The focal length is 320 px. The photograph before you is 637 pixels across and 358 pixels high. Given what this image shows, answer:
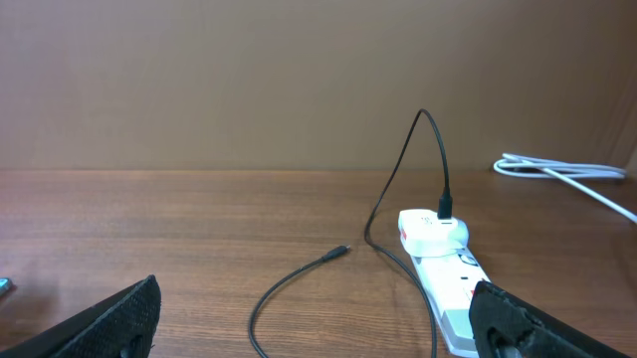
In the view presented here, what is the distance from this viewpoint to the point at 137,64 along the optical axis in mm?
566

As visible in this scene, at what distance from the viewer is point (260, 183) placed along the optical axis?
22.99 inches

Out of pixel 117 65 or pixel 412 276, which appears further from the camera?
pixel 117 65

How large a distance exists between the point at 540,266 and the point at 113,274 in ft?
1.634

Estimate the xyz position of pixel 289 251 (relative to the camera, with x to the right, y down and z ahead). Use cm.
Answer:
(-3.3, 9.2, 40.7)

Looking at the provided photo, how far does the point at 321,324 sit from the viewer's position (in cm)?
30.6

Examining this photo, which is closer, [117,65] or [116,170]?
[117,65]

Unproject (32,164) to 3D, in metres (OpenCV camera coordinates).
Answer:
(-0.593, -0.029, 0.670)

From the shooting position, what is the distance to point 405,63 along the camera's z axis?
540 millimetres

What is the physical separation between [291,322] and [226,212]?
23.5 centimetres

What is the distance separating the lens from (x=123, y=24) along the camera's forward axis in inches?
21.19

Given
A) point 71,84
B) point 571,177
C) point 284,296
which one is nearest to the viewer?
point 284,296

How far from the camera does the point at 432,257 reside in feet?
1.136

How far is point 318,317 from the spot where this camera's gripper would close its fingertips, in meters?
0.241

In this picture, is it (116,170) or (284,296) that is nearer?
(284,296)

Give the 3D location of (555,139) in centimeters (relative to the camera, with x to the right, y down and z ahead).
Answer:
(43.8, -7.0, 58.2)

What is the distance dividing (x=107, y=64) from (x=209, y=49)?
191 millimetres

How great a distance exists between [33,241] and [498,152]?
758 mm

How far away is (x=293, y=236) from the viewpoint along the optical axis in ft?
1.429

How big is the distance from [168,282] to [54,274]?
145 millimetres

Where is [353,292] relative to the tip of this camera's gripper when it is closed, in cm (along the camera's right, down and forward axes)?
(4.1, 8.7, 24.7)

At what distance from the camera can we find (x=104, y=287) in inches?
14.05

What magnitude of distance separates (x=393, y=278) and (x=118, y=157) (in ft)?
1.925

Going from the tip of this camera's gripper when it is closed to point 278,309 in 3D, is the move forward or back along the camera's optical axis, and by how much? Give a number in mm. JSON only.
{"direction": "forward", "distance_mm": 229}

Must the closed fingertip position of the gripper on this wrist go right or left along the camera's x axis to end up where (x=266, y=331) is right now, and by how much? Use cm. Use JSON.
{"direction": "left", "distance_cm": 4.6}

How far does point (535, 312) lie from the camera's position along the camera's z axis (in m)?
0.072

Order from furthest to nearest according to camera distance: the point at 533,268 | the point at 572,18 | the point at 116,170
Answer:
1. the point at 116,170
2. the point at 572,18
3. the point at 533,268
